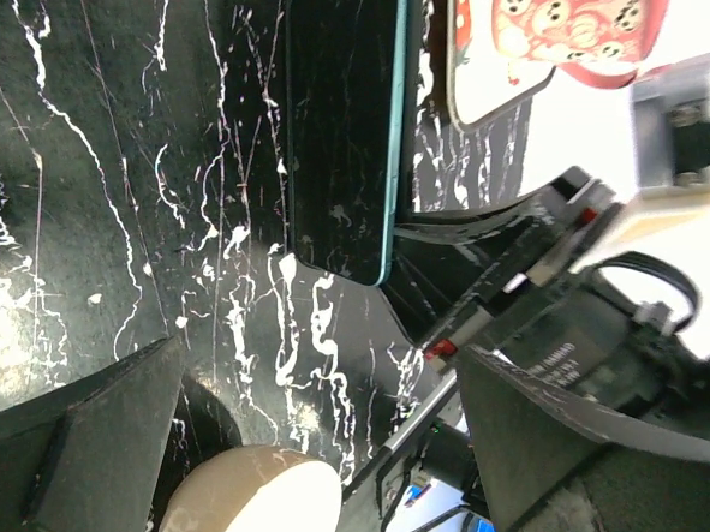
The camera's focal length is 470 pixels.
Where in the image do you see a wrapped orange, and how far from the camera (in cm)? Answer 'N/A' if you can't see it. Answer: N/A
